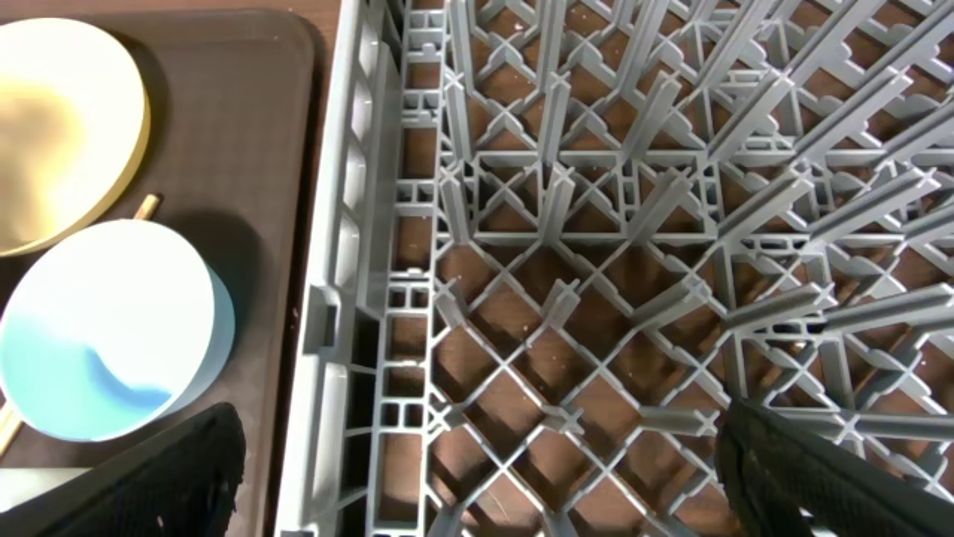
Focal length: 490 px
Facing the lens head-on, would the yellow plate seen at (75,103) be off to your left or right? right
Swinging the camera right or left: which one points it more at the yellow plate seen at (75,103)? left
